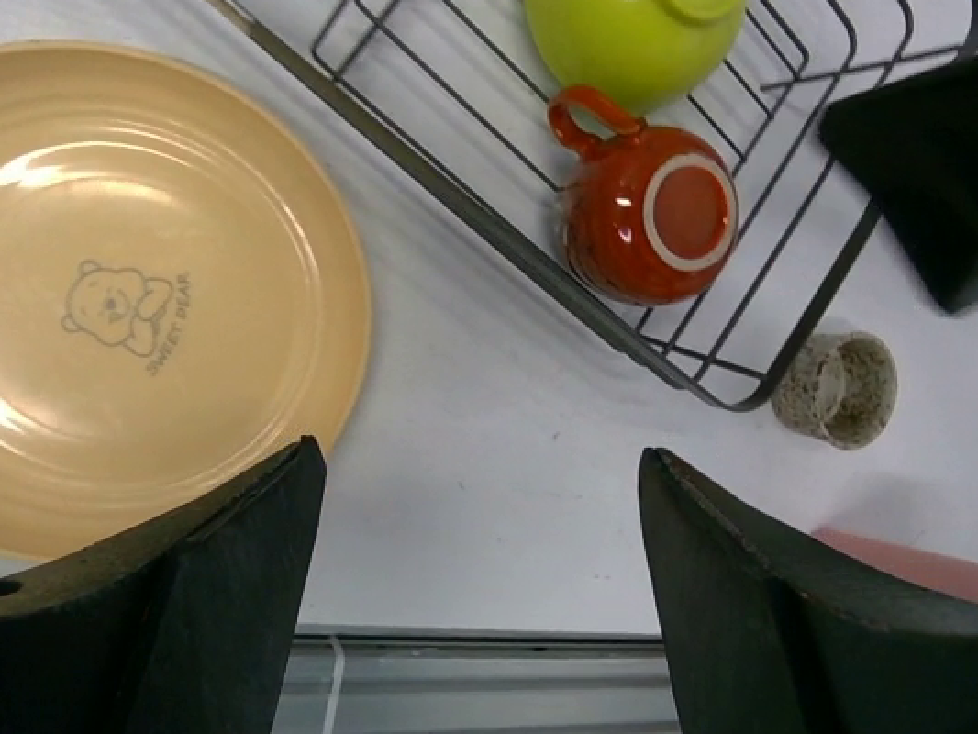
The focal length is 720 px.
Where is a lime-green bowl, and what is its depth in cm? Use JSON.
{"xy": [633, 10], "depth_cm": 30.0}
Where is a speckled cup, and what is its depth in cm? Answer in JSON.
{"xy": [833, 397], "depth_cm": 47.1}
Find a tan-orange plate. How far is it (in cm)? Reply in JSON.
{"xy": [149, 296], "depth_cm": 29.7}
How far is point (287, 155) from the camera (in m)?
0.299
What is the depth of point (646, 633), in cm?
43.5
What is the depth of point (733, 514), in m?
0.103
